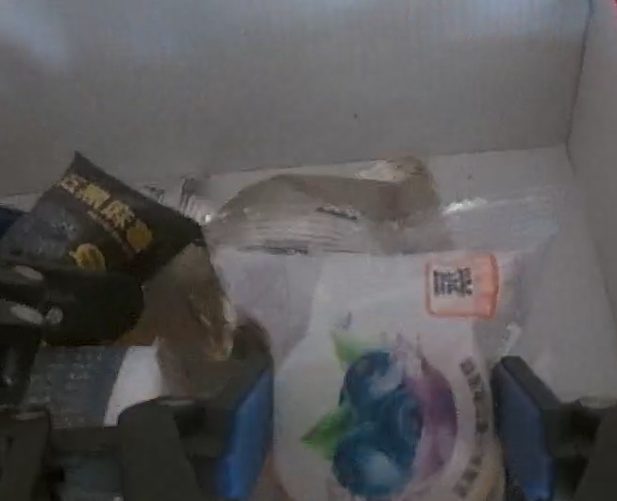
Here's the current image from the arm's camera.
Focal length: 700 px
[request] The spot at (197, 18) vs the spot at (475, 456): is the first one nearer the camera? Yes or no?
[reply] No
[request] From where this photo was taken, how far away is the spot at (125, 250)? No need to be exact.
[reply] 20 centimeters
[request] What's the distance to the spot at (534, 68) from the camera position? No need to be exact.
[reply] 26 centimeters
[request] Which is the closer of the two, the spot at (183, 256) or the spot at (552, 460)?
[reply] The spot at (552, 460)
